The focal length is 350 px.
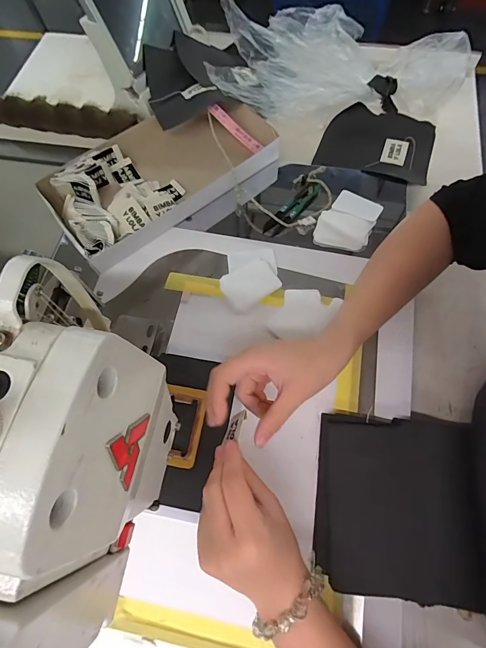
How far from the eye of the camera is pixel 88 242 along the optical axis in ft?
1.41

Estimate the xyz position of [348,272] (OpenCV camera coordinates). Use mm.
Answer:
(132, -65, 439)

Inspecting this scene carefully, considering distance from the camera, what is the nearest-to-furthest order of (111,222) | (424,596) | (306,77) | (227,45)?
1. (424,596)
2. (111,222)
3. (306,77)
4. (227,45)

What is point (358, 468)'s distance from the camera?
0.36m

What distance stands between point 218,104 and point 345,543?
572mm

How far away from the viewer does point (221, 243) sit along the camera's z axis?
0.46 meters

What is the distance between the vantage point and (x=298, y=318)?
16.46 inches

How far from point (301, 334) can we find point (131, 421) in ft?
0.88

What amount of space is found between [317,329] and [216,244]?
17.3 centimetres

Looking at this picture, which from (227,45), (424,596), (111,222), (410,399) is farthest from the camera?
(227,45)

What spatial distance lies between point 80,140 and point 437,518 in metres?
0.70

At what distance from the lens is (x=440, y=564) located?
1.053 feet

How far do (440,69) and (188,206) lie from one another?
45.3 centimetres

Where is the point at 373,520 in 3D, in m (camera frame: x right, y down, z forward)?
(0.125, 0.189, 0.337)

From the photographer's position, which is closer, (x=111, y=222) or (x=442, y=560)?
(x=442, y=560)

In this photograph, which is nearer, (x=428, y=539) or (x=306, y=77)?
(x=428, y=539)

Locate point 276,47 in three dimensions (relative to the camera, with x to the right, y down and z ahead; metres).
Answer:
(0.050, -0.407, 0.514)

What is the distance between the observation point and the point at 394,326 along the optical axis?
41.9cm

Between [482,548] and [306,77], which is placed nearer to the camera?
[482,548]

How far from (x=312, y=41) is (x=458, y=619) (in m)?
0.72

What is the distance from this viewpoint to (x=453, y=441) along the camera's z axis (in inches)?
14.50

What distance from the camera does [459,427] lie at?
381mm

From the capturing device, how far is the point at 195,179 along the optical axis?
50.2 cm
